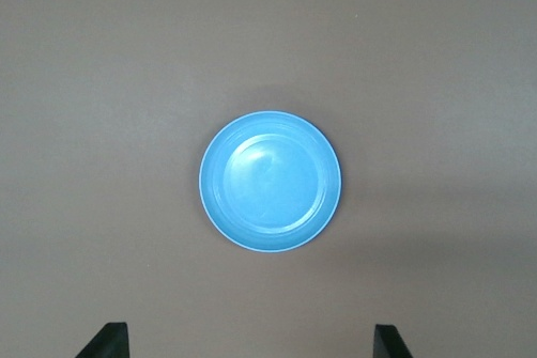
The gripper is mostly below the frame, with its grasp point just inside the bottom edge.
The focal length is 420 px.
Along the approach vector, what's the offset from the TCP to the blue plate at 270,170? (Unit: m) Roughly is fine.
0.44 meters.
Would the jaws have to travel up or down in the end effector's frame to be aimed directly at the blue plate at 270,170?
Up.
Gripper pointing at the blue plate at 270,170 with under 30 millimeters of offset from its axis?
No.
